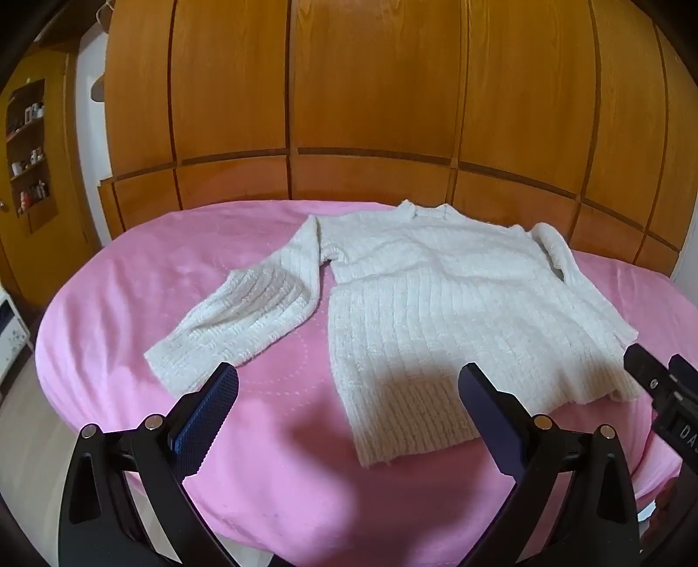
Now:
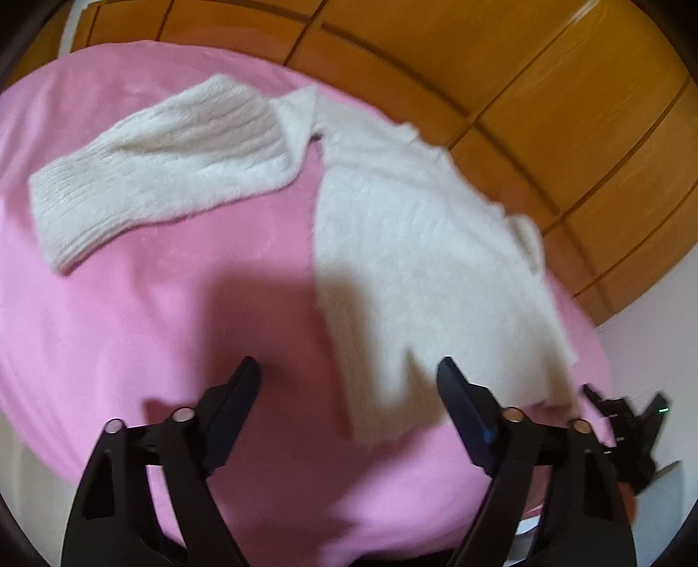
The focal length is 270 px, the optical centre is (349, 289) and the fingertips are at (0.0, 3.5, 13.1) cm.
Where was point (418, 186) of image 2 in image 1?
[405, 272]
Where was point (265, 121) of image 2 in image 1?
[276, 282]
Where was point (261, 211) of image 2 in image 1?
[296, 341]
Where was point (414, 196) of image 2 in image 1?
[402, 284]
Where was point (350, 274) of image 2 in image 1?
[356, 366]
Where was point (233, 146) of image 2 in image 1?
[264, 306]
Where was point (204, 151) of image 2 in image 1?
[248, 314]
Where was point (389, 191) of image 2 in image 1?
[380, 291]
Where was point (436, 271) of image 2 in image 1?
[434, 335]
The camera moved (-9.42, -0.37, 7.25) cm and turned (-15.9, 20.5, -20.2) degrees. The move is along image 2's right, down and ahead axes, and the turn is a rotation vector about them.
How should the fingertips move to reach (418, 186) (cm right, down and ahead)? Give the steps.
Same point in image 1: (405, 272)
Lens distortion: small
Without the rotation = (405, 272) rotated by (15.9, -20.5, 20.2) degrees = (325, 199)
Shift in x = 325 − 418 = -93 px
Pixels from centre = 325 − 349 = -24 px
Depth = (focal length × move right − pixels from centre × move ahead) / shift = (270 × (-9.42) − (-24) × 7.25) / (-93) = (-2543.4 − (-174)) / (-93) = -2369.4 / (-93) = 25.5 cm
Right of the camera ≈ 7.0 cm
Down from the camera ≈ -10.5 cm
From the fingertips = (right, down, depth) − fingertips = (7.0, -10.5, 25.5) − (0.0, 3.5, 13.1) = (7.0, -14.0, 12.4) cm
Between the fingers? no
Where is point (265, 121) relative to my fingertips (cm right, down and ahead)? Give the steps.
Same point in image 1: (276, 282)
Lens distortion: too large to triangulate
Estimated depth ≈ 16.8 cm
Right of the camera ≈ -6.3 cm
Down from the camera ≈ -12.7 cm
From the fingertips = (right, down, depth) − fingertips = (-6.3, -12.7, 16.8) − (0.0, 3.5, 13.1) = (-6.3, -16.2, 3.7) cm
Between the fingers? no
